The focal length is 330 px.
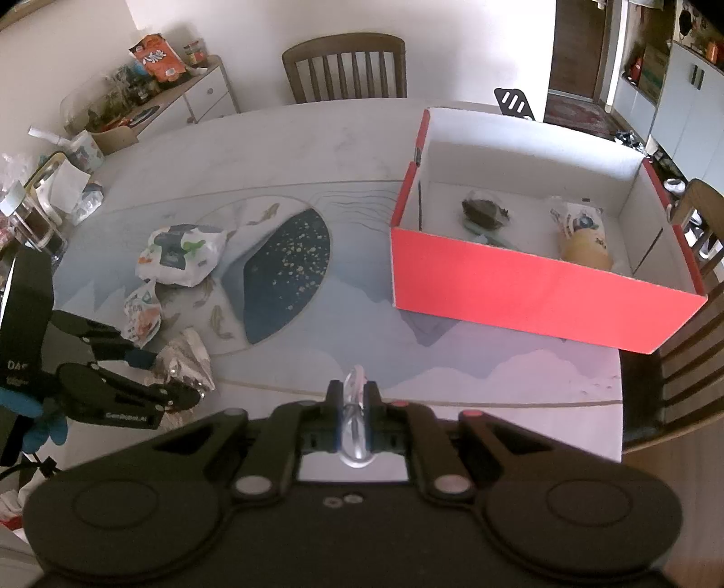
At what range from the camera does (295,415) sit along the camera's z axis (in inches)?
3.47

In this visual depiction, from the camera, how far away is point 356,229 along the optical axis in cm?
38.9

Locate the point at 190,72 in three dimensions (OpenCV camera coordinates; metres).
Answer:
(-0.610, -0.890, 0.922)

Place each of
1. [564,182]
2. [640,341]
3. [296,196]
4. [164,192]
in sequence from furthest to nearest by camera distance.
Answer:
[164,192]
[296,196]
[564,182]
[640,341]

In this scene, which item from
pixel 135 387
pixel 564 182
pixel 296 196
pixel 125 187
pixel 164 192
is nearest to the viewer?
pixel 135 387

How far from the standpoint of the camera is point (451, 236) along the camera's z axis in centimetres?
35.9

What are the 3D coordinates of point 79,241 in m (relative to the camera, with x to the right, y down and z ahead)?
(-0.560, -0.139, 0.514)

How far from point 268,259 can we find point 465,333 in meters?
0.233

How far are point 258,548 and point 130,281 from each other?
1.601ft

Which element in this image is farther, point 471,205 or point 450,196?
point 450,196

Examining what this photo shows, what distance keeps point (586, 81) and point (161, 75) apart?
3.082 metres

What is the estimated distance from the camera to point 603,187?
31.7 cm

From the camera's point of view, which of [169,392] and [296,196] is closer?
[169,392]

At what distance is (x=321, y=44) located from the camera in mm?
932

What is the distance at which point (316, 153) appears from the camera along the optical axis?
0.497 m

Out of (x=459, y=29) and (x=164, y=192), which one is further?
(x=459, y=29)

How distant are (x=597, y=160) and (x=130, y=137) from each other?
3.536 ft

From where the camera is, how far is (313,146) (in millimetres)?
510

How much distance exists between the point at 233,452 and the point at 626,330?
31.6 cm

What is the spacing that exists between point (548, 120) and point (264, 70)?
1.903m

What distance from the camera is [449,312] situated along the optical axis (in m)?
0.299

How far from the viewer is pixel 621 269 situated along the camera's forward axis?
30.2 centimetres

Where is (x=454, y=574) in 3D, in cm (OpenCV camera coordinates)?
(1.4, 3.7, 3.5)
